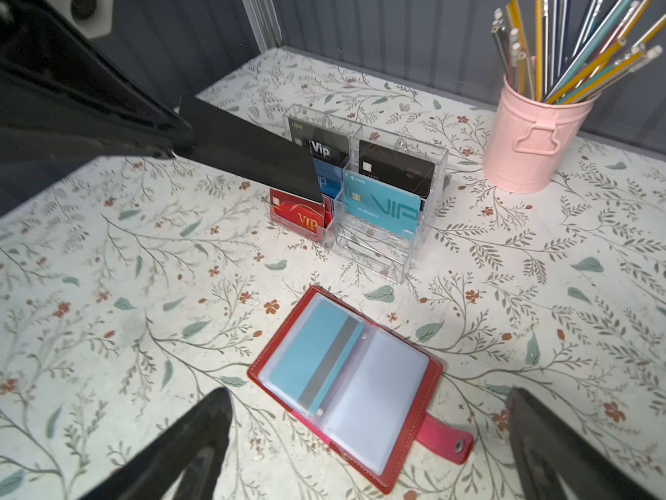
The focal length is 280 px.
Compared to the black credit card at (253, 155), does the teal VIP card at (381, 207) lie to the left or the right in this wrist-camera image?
right
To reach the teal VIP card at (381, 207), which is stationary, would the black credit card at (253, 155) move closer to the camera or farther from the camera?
farther
